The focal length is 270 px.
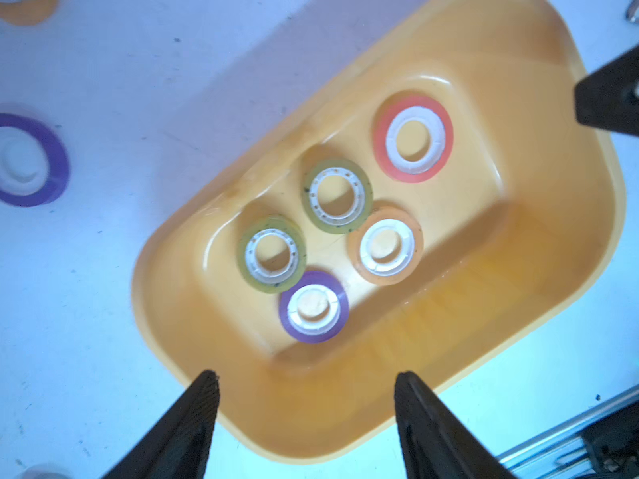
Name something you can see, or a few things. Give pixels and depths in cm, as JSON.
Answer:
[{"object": "storage box", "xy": [439, 331], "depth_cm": 18.3}]

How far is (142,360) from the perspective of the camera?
0.207 metres

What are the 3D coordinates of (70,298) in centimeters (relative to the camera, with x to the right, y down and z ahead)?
(-18.6, 4.1, 18.9)

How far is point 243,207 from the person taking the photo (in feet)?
0.615

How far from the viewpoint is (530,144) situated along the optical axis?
6.96 inches

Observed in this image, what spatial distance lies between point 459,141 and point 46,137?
10.81 inches

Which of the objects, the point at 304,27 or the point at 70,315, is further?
the point at 70,315

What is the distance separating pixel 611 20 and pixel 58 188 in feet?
1.252

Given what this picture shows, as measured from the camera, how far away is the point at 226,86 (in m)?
0.169

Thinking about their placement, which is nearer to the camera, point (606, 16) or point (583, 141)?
point (583, 141)

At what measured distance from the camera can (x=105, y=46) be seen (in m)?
0.156

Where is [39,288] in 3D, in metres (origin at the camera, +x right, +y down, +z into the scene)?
(-0.205, 0.034, 0.185)

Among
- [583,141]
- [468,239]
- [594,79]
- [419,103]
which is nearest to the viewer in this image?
[594,79]

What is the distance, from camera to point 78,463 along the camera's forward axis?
0.223m

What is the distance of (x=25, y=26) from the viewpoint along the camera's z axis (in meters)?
0.148

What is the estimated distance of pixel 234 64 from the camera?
0.167 metres

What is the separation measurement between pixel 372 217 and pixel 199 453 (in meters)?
0.158
